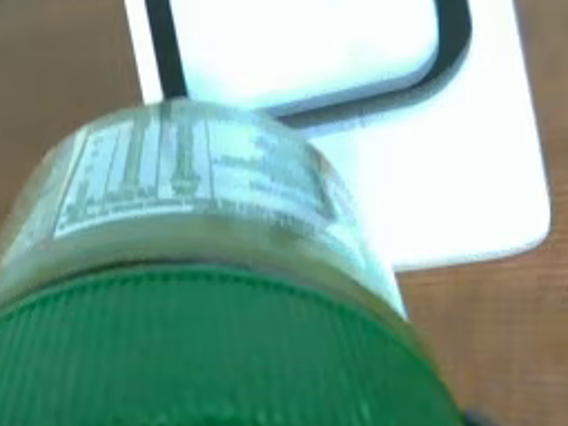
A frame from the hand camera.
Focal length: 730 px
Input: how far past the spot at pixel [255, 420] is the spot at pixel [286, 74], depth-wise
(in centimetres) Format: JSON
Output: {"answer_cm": 11.4}
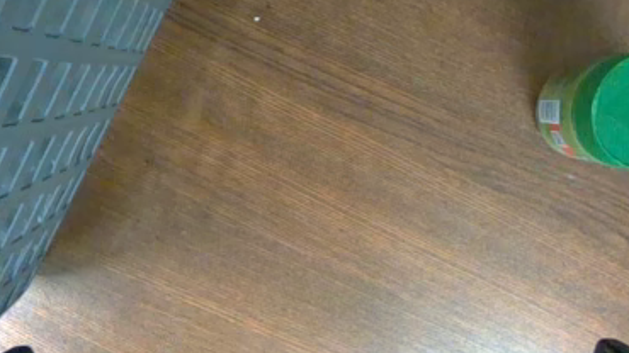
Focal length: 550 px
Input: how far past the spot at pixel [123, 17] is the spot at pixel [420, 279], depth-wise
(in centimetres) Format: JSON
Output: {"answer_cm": 11.5}
